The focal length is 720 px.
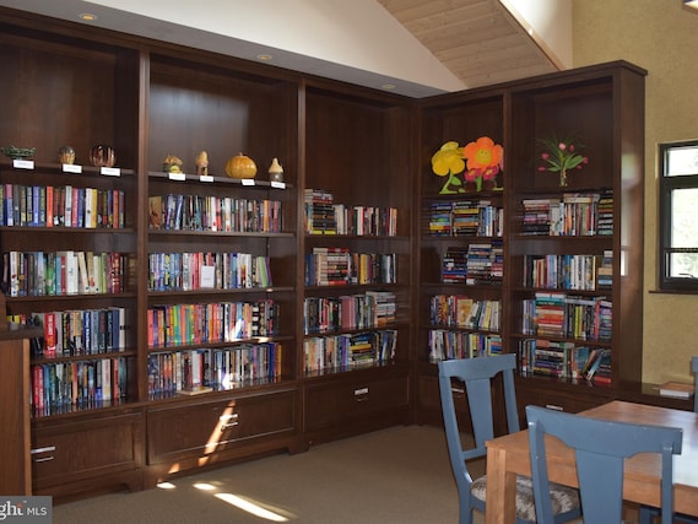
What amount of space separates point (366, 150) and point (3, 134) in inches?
107

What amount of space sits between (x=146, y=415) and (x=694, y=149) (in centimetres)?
389

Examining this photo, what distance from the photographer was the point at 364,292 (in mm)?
5764

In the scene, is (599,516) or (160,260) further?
(160,260)

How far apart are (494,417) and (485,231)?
4.53 feet

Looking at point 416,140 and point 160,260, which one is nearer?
point 160,260

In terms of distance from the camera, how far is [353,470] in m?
4.52

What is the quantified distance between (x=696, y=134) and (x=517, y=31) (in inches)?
53.7

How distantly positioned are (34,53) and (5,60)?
177mm

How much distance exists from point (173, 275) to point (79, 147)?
0.95 meters

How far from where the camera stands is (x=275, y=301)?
509cm

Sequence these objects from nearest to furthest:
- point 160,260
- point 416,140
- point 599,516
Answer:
point 599,516 < point 160,260 < point 416,140

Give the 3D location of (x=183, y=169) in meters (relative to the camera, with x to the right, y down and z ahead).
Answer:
(-1.09, -0.61, 4.74)

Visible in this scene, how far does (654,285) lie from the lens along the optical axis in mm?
4865

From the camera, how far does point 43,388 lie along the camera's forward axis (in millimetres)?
3998

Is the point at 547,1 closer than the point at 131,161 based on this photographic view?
No

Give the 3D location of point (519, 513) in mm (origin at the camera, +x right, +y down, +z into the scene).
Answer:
(650, 958, 2723)

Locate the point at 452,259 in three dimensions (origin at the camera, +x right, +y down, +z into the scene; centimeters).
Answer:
(82, -2, 569)

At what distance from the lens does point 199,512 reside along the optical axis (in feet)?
12.5

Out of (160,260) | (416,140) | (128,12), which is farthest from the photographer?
(416,140)

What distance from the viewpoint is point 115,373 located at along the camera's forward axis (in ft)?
14.0

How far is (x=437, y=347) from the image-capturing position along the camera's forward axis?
225 inches

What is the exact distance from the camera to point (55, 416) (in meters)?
3.83
